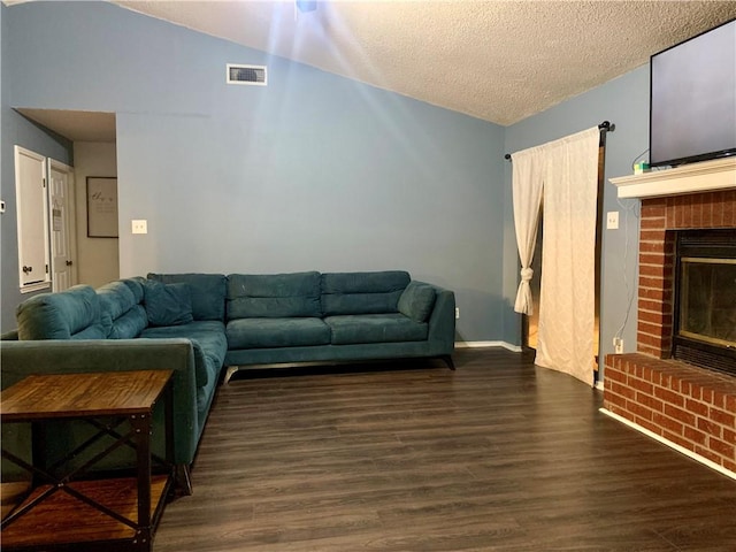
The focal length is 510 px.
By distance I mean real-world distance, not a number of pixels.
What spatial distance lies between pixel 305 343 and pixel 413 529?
232cm

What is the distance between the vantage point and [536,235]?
15.6ft

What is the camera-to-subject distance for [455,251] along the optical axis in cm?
526

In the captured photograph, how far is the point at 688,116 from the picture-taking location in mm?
2814

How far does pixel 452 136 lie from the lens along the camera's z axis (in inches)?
204

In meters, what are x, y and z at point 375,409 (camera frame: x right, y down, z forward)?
(0.05, 0.88, 3.35)

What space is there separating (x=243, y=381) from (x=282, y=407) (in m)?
0.77

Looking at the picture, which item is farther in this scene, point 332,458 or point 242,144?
point 242,144

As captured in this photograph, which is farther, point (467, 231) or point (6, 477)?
point (467, 231)

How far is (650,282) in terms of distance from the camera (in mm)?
3236

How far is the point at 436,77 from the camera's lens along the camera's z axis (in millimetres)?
4422

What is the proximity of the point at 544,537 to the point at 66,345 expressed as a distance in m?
2.06

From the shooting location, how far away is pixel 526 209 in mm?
4746

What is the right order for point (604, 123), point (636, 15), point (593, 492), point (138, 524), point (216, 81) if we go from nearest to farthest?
point (138, 524), point (593, 492), point (636, 15), point (604, 123), point (216, 81)

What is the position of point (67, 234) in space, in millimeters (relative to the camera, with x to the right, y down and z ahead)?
(-3393, -474, 5723)

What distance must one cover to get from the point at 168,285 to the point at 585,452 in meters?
3.38

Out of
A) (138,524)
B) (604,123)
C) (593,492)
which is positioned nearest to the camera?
(138,524)

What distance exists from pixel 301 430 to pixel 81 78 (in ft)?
12.3

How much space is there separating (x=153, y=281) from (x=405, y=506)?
308 centimetres

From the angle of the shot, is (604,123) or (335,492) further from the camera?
(604,123)

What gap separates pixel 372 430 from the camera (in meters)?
2.98

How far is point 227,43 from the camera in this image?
471 cm

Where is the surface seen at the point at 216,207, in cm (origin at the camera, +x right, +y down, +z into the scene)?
(-143, -65, 480)
